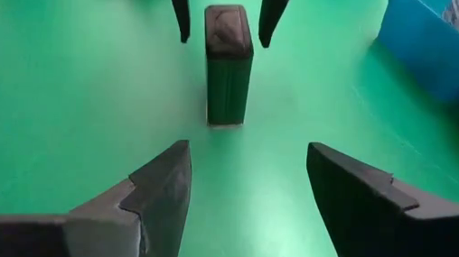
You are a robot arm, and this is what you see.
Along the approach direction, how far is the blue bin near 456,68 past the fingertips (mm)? 148 mm ahead.
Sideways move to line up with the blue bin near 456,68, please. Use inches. 7.4 in right, approximately.
